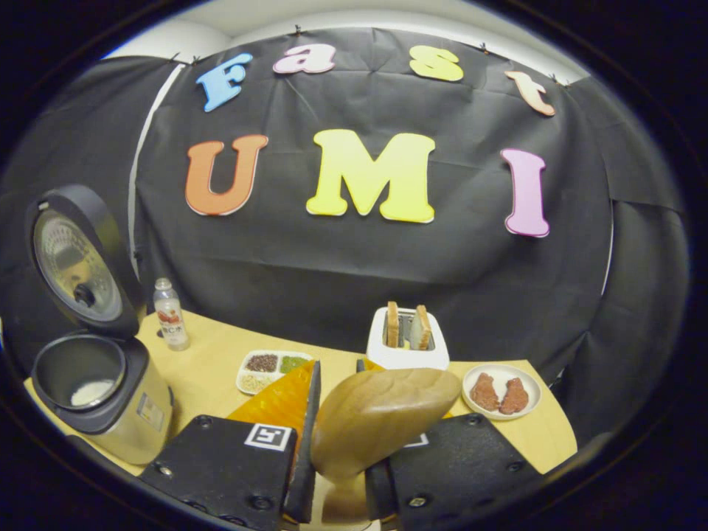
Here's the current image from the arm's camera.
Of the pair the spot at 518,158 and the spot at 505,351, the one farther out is the spot at 505,351.
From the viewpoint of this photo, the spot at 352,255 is 0.67 meters away.
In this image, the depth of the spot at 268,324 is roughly 0.72 meters.
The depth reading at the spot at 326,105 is 0.62 meters.
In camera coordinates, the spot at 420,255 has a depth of 0.65 meters.
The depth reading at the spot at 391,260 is 0.66 meters.
